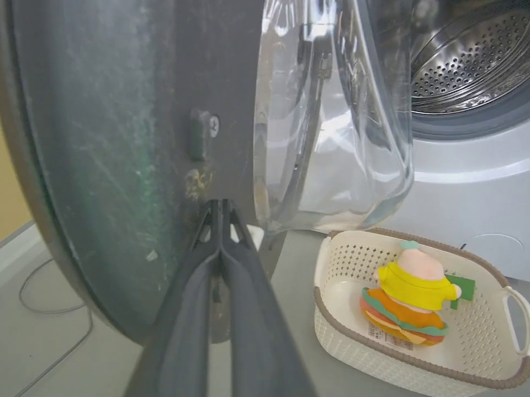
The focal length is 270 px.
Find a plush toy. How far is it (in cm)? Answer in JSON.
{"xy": [399, 305], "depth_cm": 47.7}
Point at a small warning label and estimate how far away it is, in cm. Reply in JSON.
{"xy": [402, 342], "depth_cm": 48.8}
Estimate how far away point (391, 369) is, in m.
0.384
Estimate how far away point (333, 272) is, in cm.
59.1
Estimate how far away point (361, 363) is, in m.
0.421
